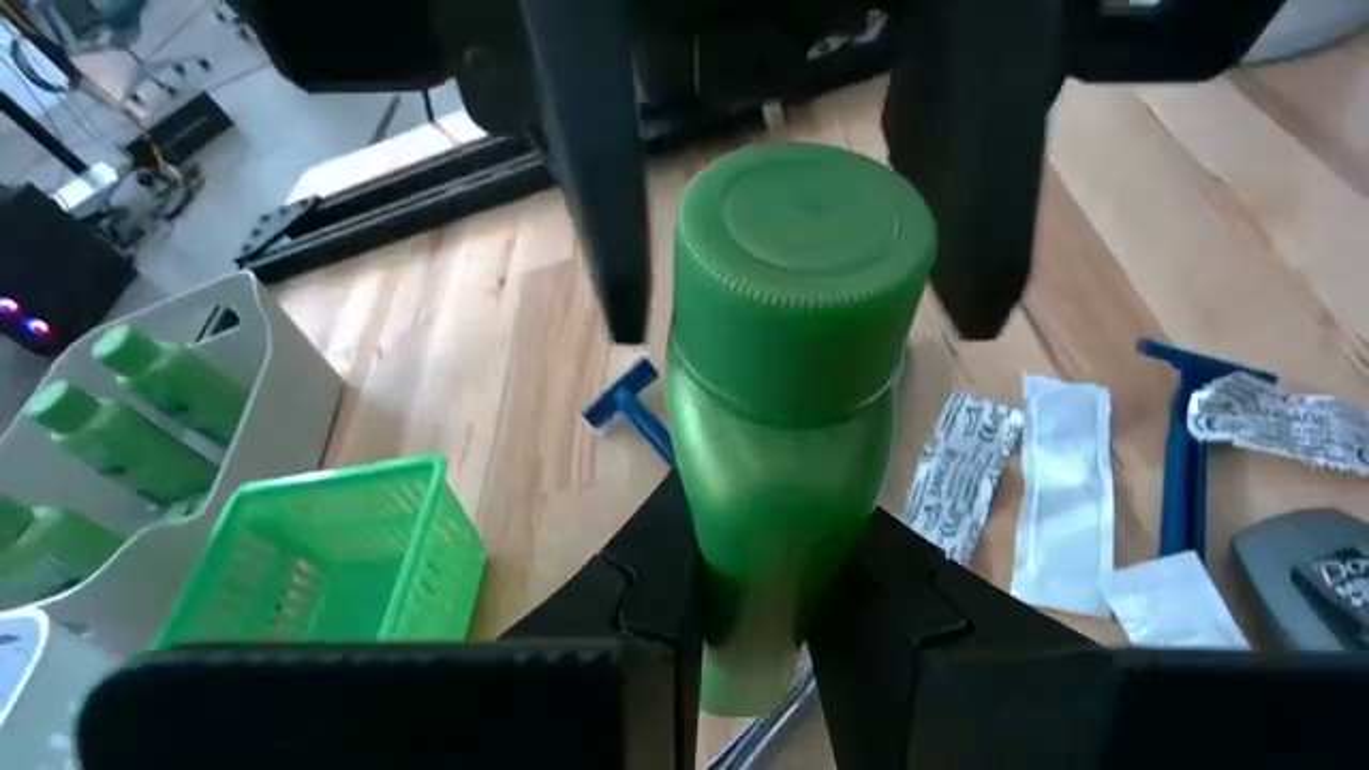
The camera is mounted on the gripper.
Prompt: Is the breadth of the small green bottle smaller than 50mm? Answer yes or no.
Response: yes

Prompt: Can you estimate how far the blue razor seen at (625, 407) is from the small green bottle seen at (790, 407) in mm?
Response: The actual distance between the small green bottle and the blue razor is close to 254mm.

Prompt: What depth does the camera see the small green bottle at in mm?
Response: The range from the camera to the small green bottle is 62mm.

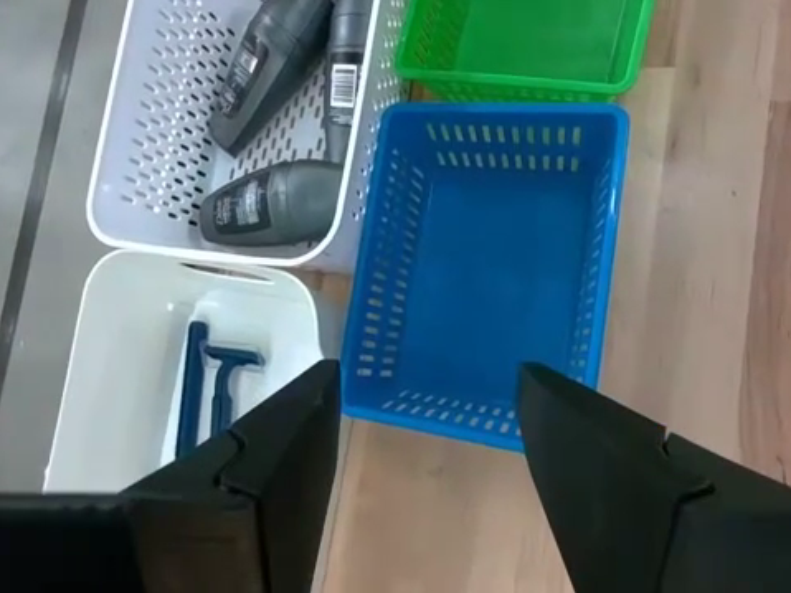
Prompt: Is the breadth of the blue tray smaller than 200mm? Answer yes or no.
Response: yes

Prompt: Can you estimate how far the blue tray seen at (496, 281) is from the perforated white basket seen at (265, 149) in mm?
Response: The actual distance between the perforated white basket and the blue tray is close to 171mm.

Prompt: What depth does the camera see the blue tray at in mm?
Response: The range from the camera to the blue tray is 288mm.

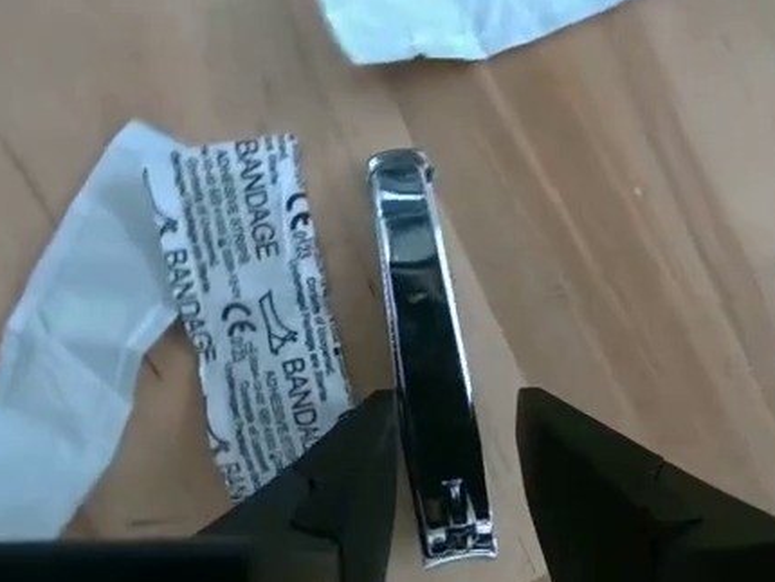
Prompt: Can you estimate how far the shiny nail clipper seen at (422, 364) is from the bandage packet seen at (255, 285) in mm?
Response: The actual distance between the bandage packet and the shiny nail clipper is close to 35mm.

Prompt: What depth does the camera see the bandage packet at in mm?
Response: The range from the camera to the bandage packet is 112mm.

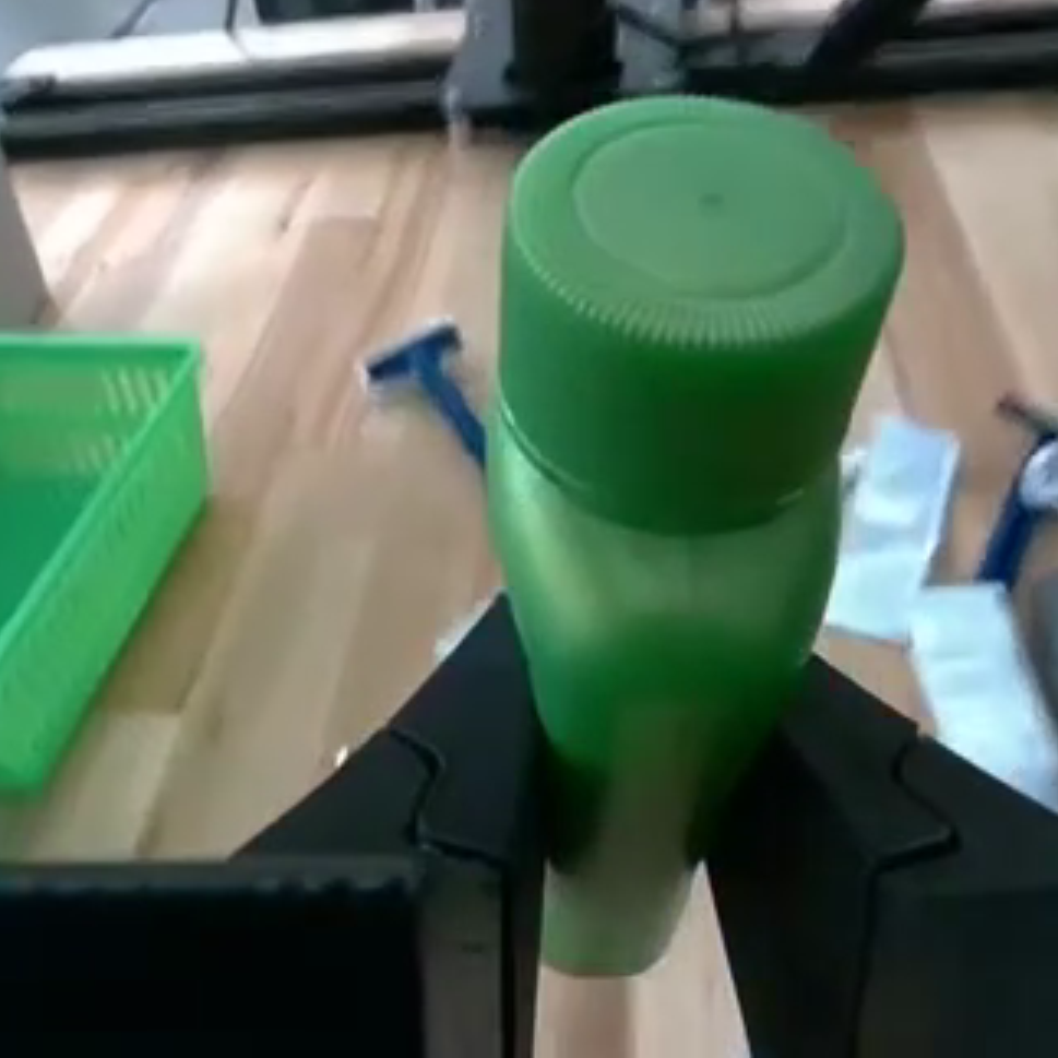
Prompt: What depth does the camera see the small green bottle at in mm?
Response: The range from the camera to the small green bottle is 63mm.

